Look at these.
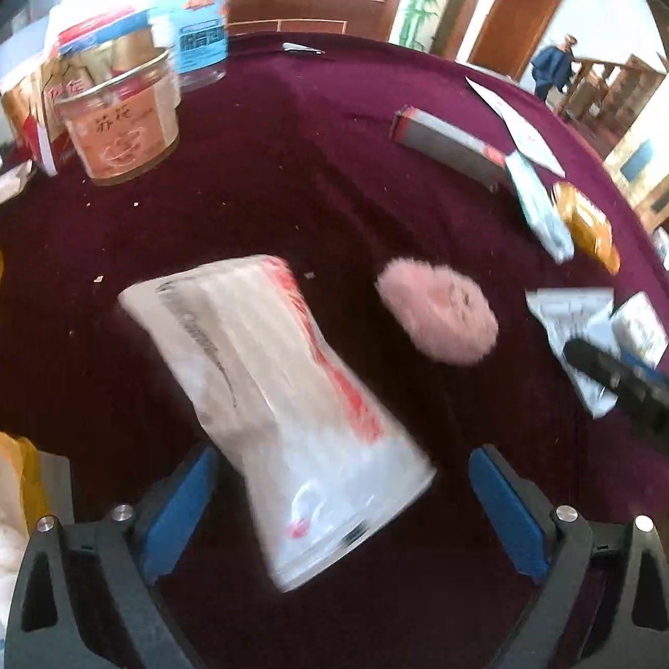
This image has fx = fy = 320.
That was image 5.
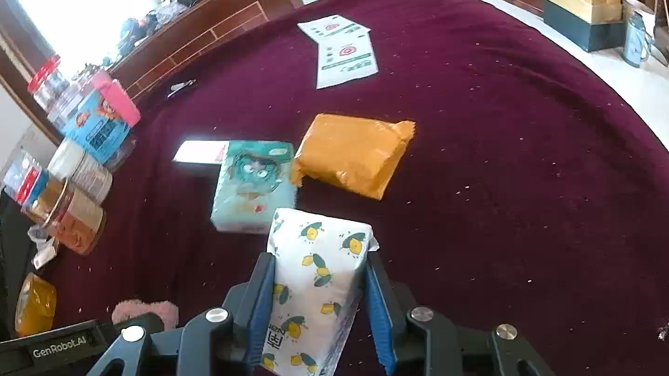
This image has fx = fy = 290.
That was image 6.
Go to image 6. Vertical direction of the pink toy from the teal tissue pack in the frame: down
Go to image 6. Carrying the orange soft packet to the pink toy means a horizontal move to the left in the frame.
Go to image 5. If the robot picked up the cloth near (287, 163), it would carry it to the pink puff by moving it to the right in the frame.
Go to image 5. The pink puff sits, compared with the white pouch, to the right in the photo.
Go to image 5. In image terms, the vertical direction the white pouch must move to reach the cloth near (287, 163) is up.
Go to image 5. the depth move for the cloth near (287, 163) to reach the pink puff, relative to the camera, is closer
